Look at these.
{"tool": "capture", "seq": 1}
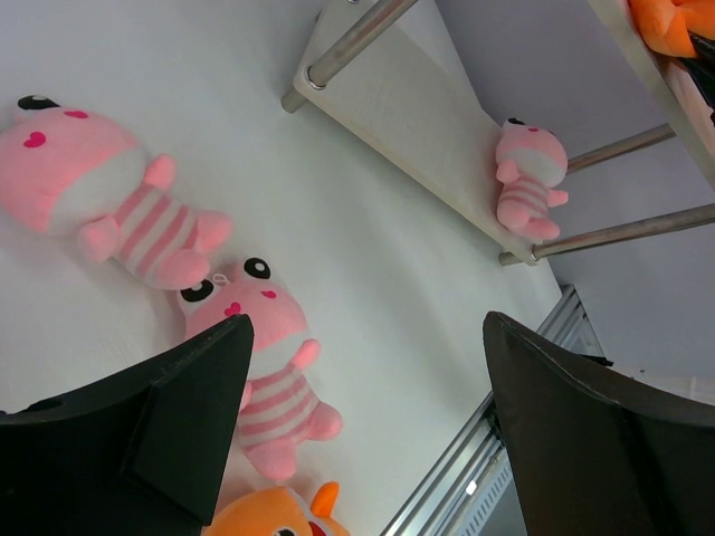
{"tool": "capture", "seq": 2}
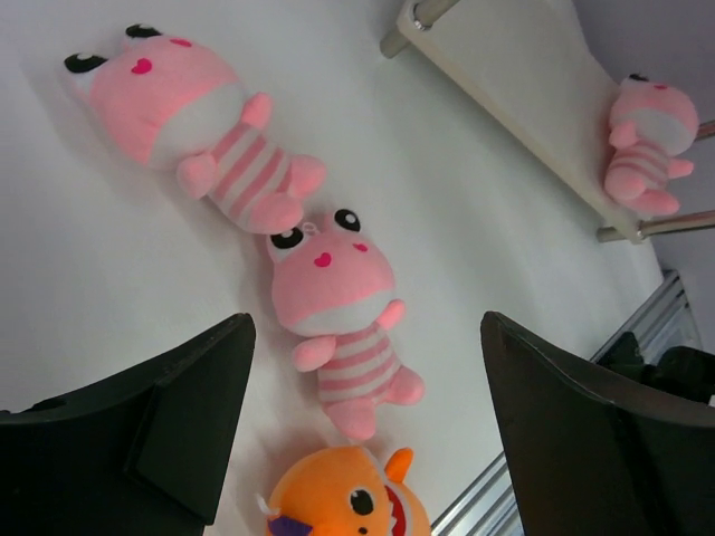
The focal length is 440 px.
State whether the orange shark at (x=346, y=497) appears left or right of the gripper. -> left
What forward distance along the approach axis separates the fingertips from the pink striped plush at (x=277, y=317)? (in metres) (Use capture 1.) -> 0.141 m
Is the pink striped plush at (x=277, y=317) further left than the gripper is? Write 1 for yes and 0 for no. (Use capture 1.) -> 1
